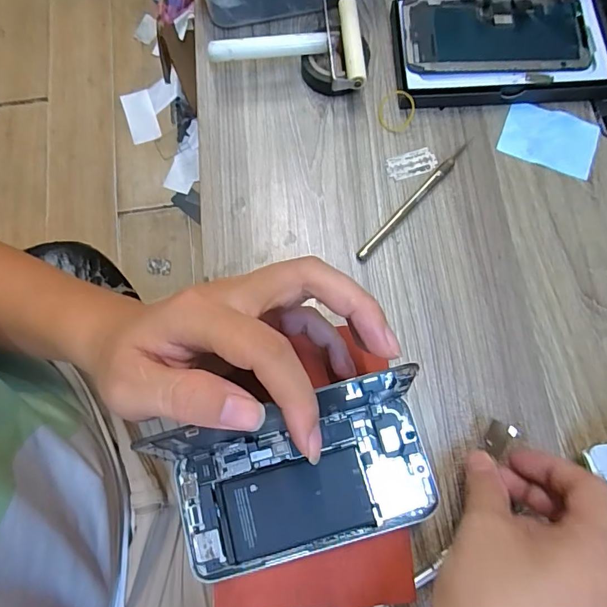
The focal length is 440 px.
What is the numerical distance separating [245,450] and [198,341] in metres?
0.095

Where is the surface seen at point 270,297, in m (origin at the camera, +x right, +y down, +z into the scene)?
(-0.016, -0.003, 0.219)

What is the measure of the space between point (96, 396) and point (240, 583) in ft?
0.844

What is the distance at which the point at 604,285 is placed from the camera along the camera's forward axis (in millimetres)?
335

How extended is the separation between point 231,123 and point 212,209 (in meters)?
0.081

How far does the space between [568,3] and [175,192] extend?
959 millimetres

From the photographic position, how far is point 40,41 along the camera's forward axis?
4.155ft

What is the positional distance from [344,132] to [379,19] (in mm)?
118

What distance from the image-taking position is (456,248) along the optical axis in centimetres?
34.5

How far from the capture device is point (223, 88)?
1.250 feet

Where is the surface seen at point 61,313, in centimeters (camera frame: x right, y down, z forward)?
(-15.1, 0.6, 27.5)

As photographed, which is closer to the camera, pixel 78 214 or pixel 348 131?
pixel 348 131

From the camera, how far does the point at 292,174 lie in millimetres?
360

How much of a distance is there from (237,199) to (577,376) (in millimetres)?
285

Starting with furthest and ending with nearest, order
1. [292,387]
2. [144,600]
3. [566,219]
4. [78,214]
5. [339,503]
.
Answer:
1. [78,214]
2. [144,600]
3. [566,219]
4. [339,503]
5. [292,387]

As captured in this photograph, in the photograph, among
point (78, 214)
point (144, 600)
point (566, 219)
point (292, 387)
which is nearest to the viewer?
point (292, 387)

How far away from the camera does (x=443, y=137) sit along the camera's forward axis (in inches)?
14.36

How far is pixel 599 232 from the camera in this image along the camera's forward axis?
34.2cm

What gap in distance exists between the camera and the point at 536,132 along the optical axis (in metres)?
0.364

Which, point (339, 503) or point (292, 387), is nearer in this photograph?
point (292, 387)

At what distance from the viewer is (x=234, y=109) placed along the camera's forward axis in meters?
0.374

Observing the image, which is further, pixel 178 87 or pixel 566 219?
pixel 178 87

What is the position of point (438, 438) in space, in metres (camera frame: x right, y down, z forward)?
(0.094, 0.094, 0.313)
